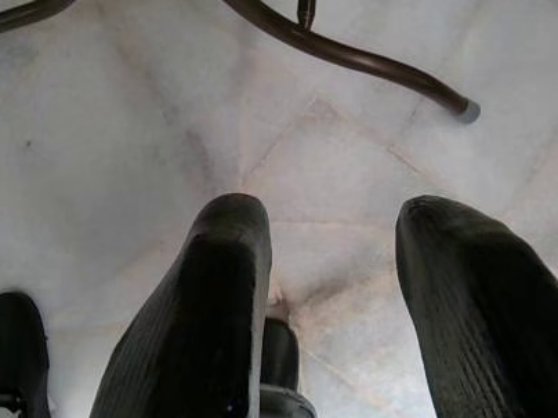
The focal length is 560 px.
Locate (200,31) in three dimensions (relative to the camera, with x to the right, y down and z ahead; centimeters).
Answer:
(-9.5, -21.9, 66.8)

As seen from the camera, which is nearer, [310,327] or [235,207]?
[235,207]

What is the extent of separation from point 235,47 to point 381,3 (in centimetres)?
18.6

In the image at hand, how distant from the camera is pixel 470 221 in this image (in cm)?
8.4

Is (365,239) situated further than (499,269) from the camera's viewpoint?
Yes

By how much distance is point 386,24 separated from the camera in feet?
2.191

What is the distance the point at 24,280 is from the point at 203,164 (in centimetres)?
25.2

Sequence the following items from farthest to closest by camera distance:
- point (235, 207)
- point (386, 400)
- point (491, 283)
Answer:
point (386, 400), point (235, 207), point (491, 283)

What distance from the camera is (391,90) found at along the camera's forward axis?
0.660 m

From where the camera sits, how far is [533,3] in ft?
2.202

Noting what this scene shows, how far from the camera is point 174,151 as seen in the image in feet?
2.148

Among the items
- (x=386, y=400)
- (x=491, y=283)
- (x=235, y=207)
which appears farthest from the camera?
(x=386, y=400)

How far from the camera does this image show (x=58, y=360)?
63.4cm

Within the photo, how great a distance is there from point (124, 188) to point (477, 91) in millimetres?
432

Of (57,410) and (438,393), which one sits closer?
(438,393)

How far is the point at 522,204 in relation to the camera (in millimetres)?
651

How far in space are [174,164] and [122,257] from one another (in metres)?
0.124

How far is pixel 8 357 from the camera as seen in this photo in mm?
594

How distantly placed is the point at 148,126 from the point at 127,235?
133 mm

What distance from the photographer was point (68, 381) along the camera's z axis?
63.2 cm

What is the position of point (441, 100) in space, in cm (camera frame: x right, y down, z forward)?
(17.9, -12.1, 61.7)

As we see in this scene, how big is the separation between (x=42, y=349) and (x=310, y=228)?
0.335 metres

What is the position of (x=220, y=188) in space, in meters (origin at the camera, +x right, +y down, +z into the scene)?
(-0.069, -0.025, 0.650)
